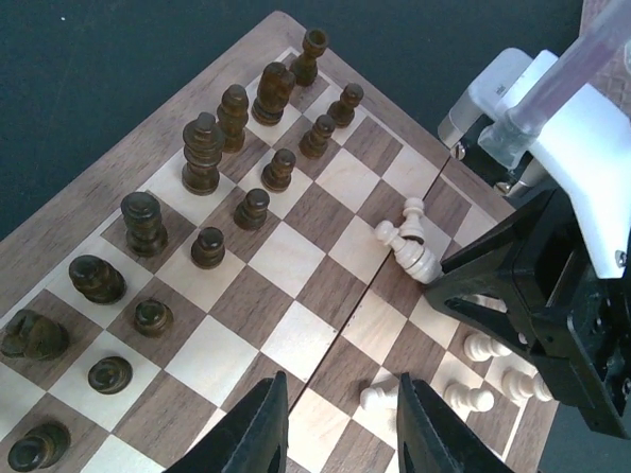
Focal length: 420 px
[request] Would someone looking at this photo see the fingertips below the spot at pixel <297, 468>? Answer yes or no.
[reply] No.
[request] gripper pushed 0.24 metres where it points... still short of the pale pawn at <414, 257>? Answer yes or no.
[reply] No.
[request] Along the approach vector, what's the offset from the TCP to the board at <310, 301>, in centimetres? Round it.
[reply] 11 centimetres.
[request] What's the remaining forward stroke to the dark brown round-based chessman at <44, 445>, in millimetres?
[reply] 25 millimetres.
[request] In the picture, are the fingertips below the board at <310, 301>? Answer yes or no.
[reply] Yes.
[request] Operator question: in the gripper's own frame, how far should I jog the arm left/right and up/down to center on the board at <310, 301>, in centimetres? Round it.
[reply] Left 2 centimetres and down 4 centimetres.
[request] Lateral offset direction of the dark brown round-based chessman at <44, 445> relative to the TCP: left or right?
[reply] Left.
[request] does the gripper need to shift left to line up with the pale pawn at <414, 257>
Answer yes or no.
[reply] No.
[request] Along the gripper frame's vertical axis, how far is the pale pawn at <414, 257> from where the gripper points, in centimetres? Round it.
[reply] Down 3 centimetres.
